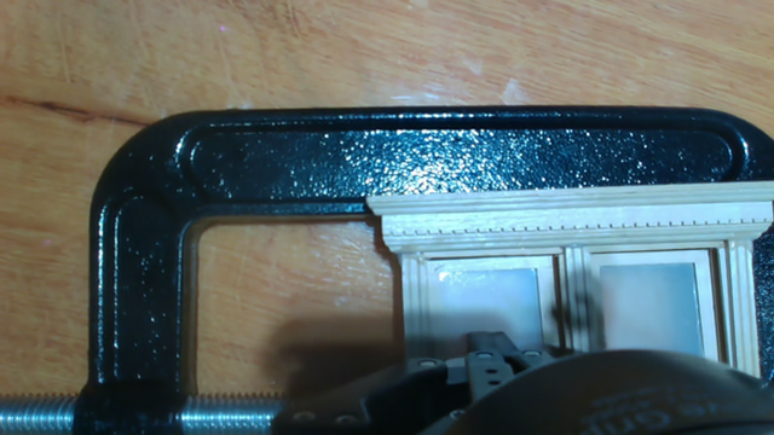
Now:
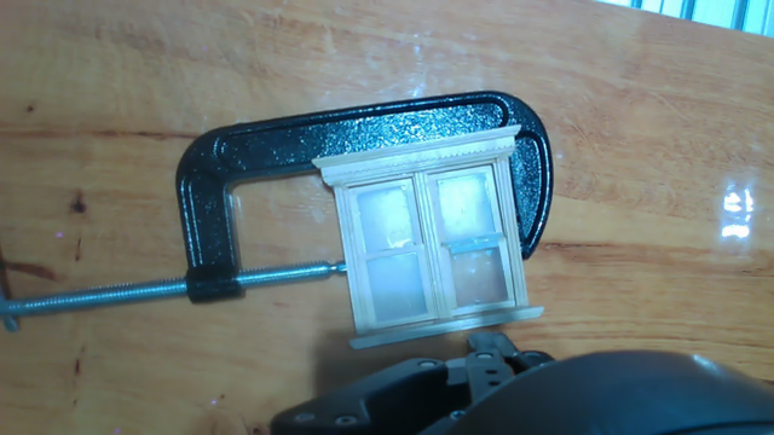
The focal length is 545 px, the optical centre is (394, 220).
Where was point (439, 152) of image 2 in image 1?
[618, 215]
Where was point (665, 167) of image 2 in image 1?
out of view
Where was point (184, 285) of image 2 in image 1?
[70, 419]
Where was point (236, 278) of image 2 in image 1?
[179, 416]
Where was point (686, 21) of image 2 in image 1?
out of view
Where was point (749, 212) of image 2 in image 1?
out of view
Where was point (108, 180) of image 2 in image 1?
out of view
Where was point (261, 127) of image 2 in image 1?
[274, 121]
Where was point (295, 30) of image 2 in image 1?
out of view
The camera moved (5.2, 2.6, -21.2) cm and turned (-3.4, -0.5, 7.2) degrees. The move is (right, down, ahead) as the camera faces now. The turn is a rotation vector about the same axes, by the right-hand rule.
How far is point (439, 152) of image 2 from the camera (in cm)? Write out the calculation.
Match in image 1: (618, 215)
Lens distortion: small
With the camera's turn undone = (618, 215) rotated by (3.4, 0.5, -7.2) degrees = (620, 154)
Parallax in x = 620 - 439 = 181 px
Pixels from centre = 620 - 394 = 226 px
Depth = (focal length · move right - pixels from centre · move ahead) / parallax = (545 · 5.2 - 226 · (-21.2)) / 181 = (2834 - (-4791.2)) / 181 = 7625.2 / 181 = 42.1 cm
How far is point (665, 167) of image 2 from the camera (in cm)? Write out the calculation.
Match in image 1: out of view, so can't triangulate
Depth ≈ 45.9 cm
